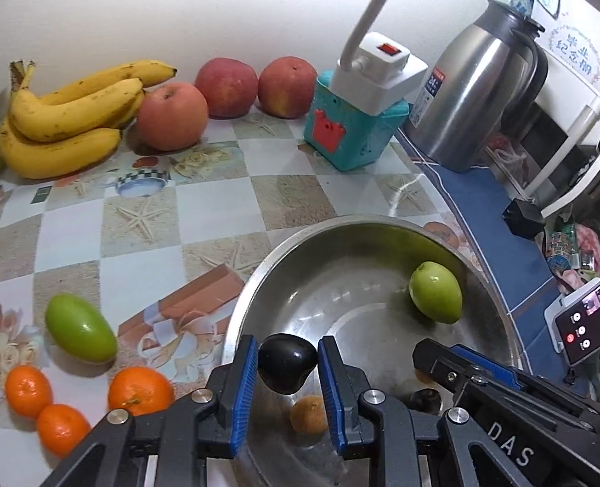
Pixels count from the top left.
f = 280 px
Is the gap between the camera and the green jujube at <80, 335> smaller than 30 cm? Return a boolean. True
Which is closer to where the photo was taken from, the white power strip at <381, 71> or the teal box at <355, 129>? white power strip
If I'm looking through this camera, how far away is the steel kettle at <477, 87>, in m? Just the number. 0.273
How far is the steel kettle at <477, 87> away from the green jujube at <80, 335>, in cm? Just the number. 46.6
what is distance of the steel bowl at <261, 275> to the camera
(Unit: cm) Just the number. 16.4
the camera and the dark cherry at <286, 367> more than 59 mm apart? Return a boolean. True
